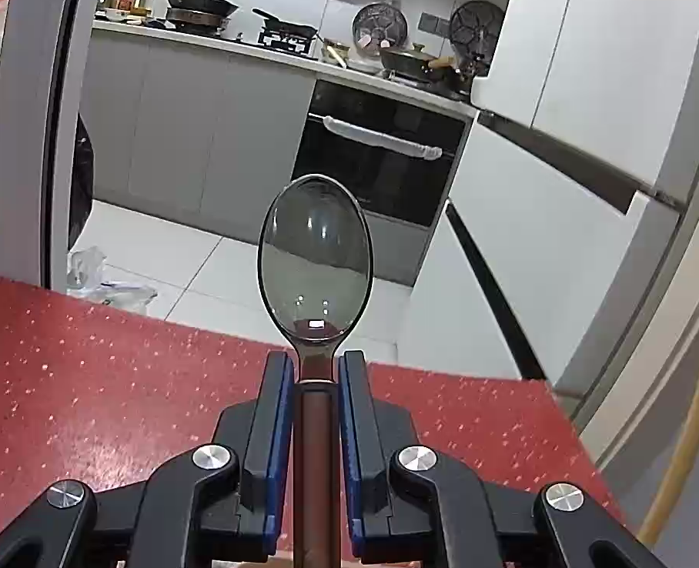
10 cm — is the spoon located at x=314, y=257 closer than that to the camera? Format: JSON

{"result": false}

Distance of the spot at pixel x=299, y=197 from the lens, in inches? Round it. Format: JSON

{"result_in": 6}

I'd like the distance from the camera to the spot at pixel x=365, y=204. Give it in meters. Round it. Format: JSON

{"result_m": 1.86}

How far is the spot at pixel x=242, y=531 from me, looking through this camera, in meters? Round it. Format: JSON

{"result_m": 0.07}

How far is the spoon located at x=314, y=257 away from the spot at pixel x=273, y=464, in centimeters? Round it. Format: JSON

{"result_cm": 7}

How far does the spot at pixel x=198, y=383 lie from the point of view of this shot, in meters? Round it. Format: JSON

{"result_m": 0.39}

